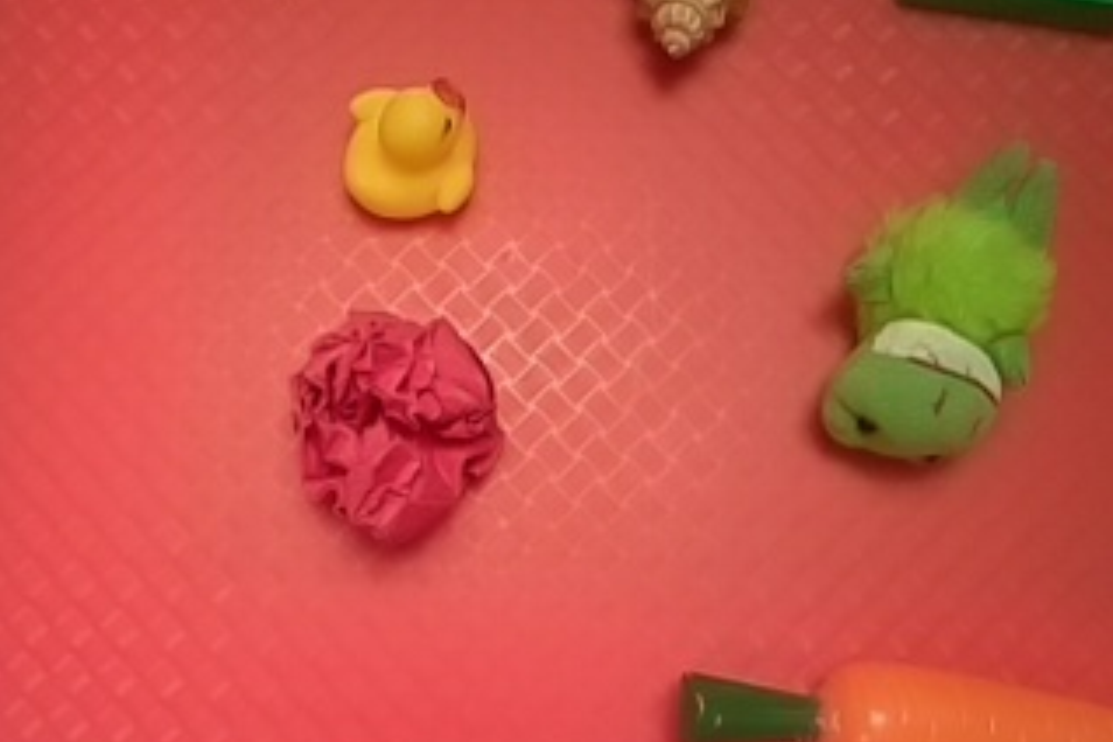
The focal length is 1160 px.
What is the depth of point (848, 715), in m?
0.258
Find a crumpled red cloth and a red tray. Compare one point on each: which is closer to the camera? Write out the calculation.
Crumpled red cloth: pixel (393, 425), depth ~ 25.5 cm
Red tray: pixel (22, 691), depth ~ 28.1 cm
Depths: 25.5 < 28.1
Closer: crumpled red cloth
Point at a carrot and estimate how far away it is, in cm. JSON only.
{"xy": [960, 726], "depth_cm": 25.6}
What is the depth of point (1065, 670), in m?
0.272
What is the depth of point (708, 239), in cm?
28.6
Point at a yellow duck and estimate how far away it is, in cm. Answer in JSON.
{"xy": [407, 152], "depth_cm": 27.0}
